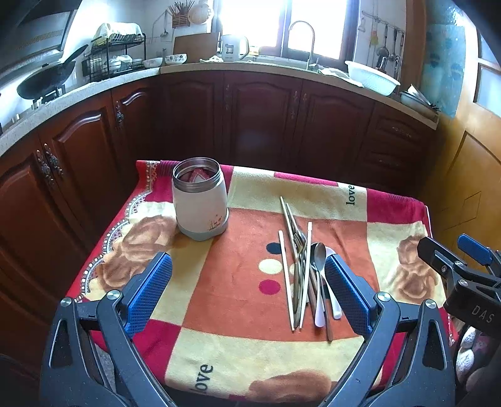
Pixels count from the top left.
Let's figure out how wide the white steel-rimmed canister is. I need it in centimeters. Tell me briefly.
About 9.3 cm across.

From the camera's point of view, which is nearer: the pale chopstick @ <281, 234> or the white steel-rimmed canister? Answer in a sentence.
The white steel-rimmed canister is nearer.

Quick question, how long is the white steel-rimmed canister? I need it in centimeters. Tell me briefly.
Around 15.1 cm long.

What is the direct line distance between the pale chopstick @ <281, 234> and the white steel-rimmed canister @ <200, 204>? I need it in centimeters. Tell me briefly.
Just about 16.9 cm.

